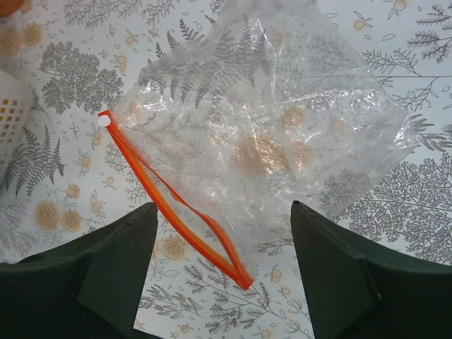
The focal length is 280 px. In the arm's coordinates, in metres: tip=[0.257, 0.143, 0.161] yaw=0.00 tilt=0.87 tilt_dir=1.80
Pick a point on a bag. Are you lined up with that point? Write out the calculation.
Bag: at (263, 113)
Going straight down, the gripper lands at: (262, 187)
Offset right in the picture ≈ 0.001 m
Offset up in the picture ≈ 0.078 m
Picture right, in the arm's axes = (cos(yaw), sin(yaw)) = (cos(0.00), sin(0.00)) = (1.000, 0.000)
Picture up, in the arm's axes = (-sin(yaw), cos(yaw)) = (0.000, 1.000)
Move = offset right × picture right + offset up × picture up = 0.001 × (1.000, 0.000) + 0.078 × (0.000, 1.000) = (0.001, 0.078) m
Target = tip + move = (0.257, 0.143) + (0.001, 0.078) = (0.258, 0.221) m
Distance to move = √(0.001² + 0.078²) = 0.078 m
Lined up (within 0.02 m)? 0.078 ≥ 0.02, so no
